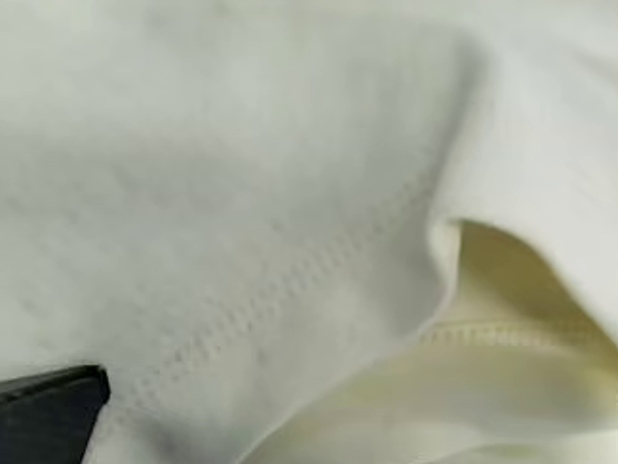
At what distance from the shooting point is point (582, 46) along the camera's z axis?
11.5cm

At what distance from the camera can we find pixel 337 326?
0.301 feet

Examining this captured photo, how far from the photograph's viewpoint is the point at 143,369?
9.4 cm

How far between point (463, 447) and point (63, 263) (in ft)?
0.24

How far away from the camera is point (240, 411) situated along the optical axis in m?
0.09

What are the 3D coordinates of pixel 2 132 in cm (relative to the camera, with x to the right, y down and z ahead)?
(-4.7, -1.4, 10.0)

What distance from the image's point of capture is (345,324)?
3.61 inches

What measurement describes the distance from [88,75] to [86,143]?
0.01 meters

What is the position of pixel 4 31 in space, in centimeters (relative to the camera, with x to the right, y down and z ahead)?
(-4.8, -3.1, 10.6)

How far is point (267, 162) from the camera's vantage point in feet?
0.33

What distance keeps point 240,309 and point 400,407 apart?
1.24 inches

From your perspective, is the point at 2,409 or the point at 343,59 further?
the point at 343,59

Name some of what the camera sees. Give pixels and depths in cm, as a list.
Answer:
- stitched hem (278,299): 9.4 cm

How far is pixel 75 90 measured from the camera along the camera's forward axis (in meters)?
0.10

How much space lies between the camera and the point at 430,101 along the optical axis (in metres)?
0.10

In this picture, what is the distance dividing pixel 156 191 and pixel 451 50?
0.174ft

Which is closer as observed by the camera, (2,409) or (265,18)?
(2,409)
